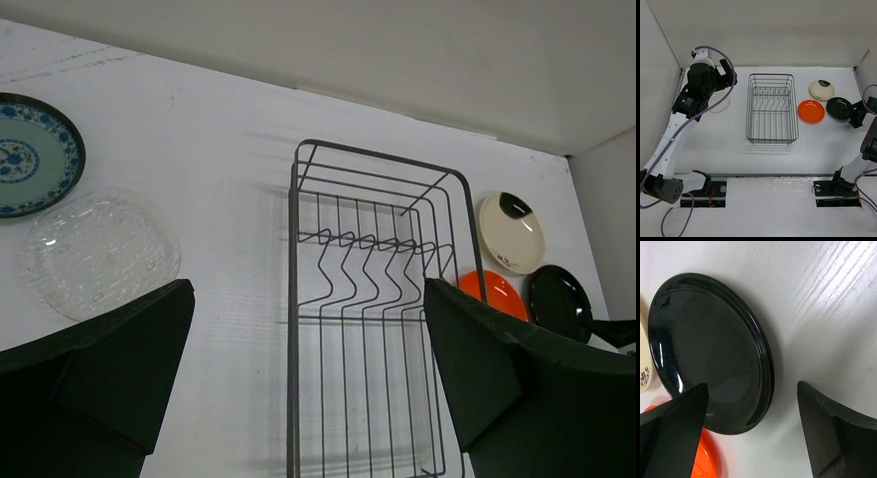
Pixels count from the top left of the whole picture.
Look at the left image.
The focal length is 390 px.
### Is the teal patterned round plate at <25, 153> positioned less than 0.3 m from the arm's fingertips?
no

